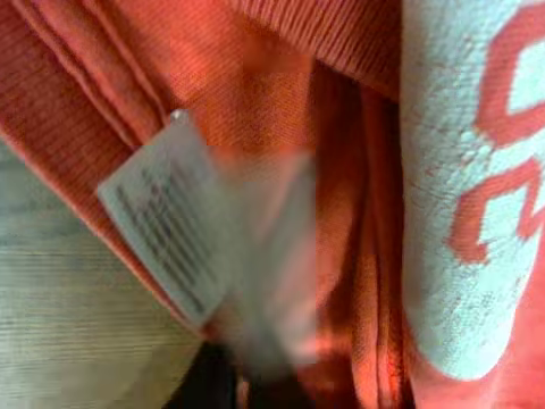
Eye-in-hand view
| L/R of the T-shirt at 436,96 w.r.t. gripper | right |
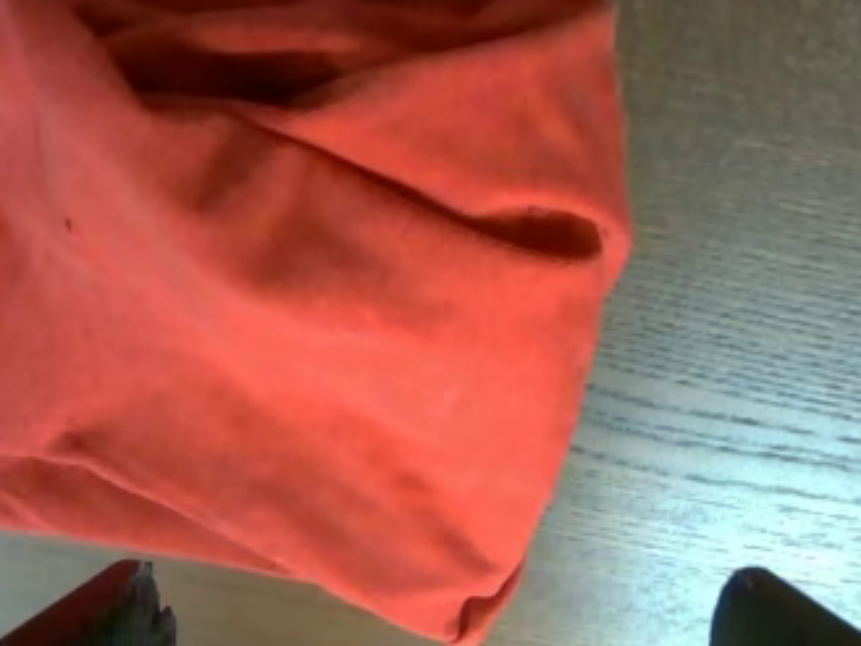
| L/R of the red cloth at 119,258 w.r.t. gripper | left |
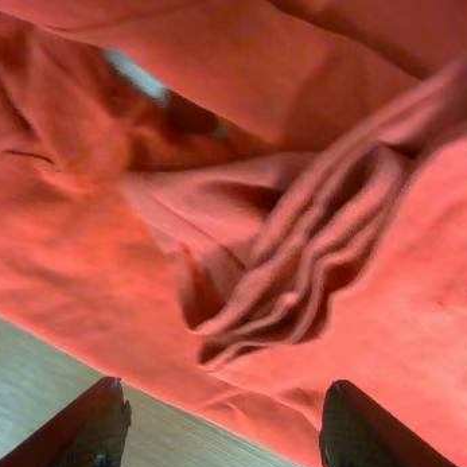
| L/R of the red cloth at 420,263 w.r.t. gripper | right |
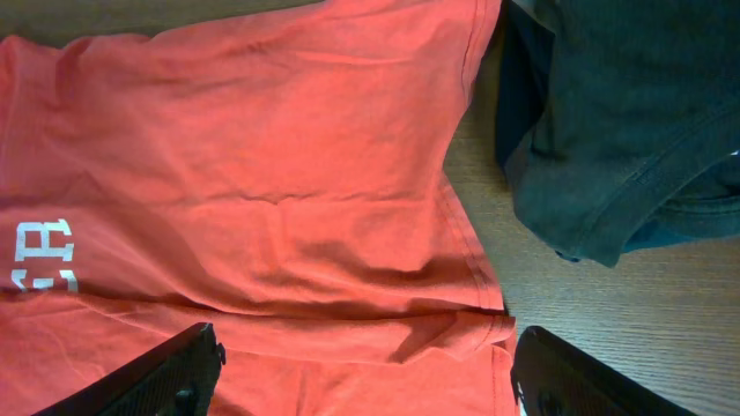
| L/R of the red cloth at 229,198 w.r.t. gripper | left |
